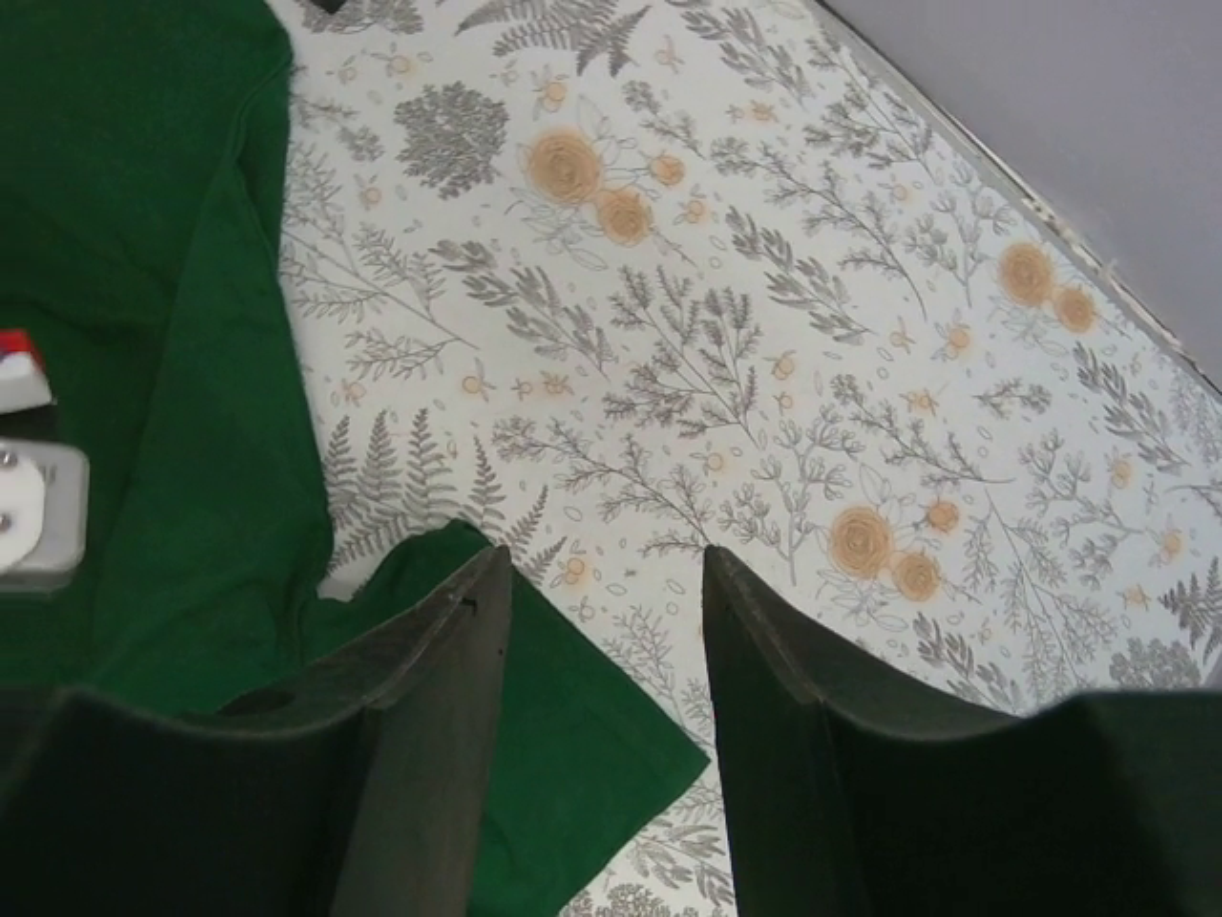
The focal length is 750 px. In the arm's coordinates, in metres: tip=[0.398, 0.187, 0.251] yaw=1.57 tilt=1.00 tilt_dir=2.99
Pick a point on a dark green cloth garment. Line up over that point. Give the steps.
Dark green cloth garment: at (146, 106)
Spot straight below the gripper: (508, 556)
Offset right in the picture ≈ -0.175 m
Offset up in the picture ≈ 0.212 m
Picture right, in the arm's axes = (cos(yaw), sin(yaw)) = (cos(1.57), sin(1.57)) = (0.001, 1.000)
Picture up, in the arm's axes = (-sin(yaw), cos(yaw)) = (-1.000, 0.001)
Move = offset right * picture right + offset up * picture up = -0.175 * (0.001, 1.000) + 0.212 * (-1.000, 0.001) = (-0.212, -0.175) m
Target = tip + move = (0.398, 0.187) + (-0.212, -0.175) = (0.186, 0.012) m
Length of the move = sqrt((-0.212)^2 + (-0.175)^2) = 0.275 m
Lined up before the move (within 0.02 m)? 0.275 >= 0.02, so no
